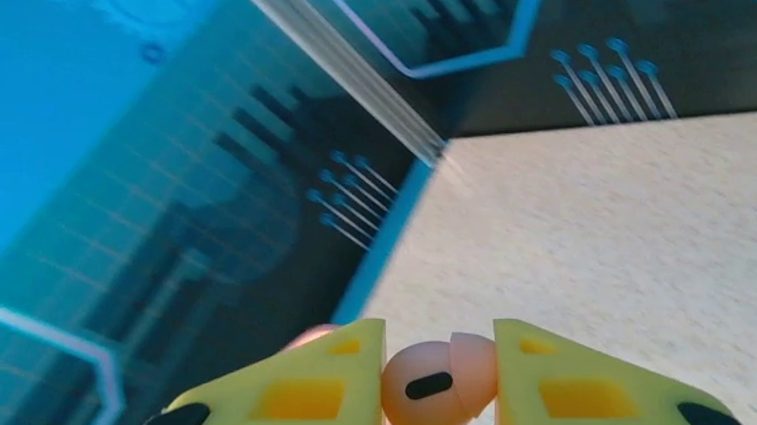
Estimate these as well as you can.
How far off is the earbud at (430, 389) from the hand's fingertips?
1.2 cm
